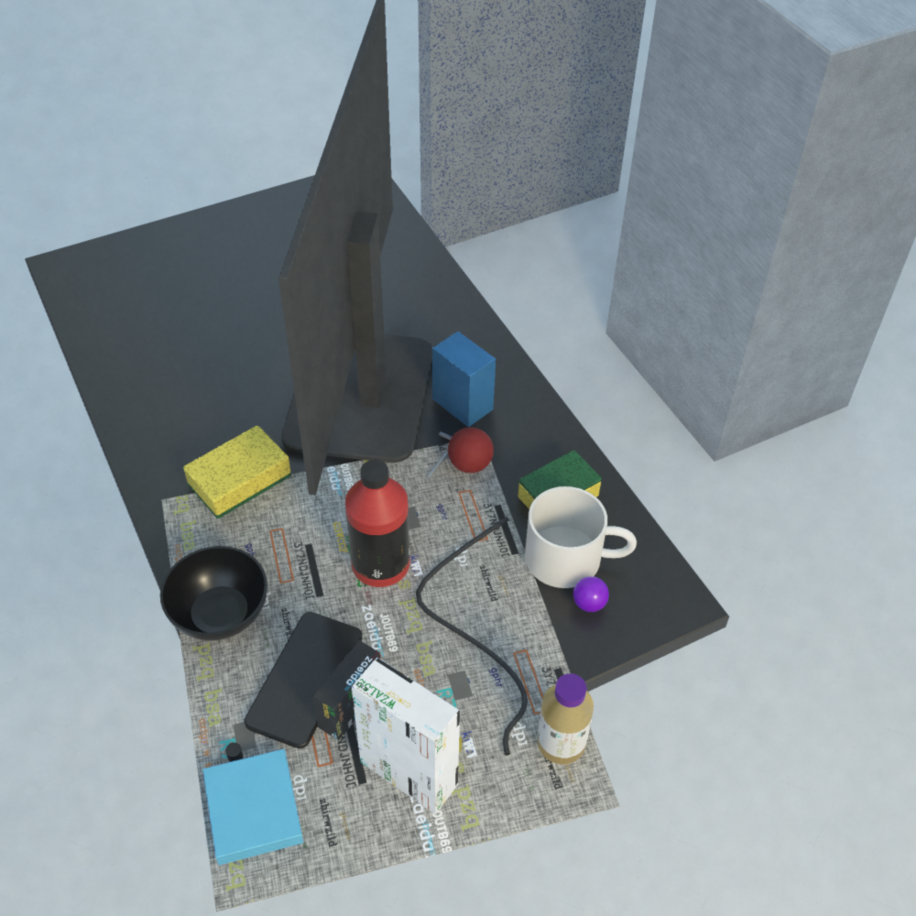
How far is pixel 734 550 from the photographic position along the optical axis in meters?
2.45

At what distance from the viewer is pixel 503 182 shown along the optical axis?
3.01m

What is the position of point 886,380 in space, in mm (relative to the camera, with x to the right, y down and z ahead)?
(1034, -187, 2780)

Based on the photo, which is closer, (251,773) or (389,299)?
(251,773)

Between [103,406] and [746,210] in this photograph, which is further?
[746,210]

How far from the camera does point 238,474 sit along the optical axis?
1.38m

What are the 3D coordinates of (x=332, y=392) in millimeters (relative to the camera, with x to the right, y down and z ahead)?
(-142, -74, 1306)

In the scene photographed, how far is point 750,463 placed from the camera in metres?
2.61

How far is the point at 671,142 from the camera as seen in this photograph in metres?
2.32

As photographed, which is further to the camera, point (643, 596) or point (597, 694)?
point (597, 694)

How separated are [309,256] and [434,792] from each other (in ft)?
1.75

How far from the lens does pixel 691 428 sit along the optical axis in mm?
2646

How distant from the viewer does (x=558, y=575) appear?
51.53 inches

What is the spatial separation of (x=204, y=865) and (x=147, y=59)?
262.3 cm

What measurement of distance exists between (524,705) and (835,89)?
1230 millimetres

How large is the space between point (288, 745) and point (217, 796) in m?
0.09

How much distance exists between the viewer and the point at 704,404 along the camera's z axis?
255.4 cm
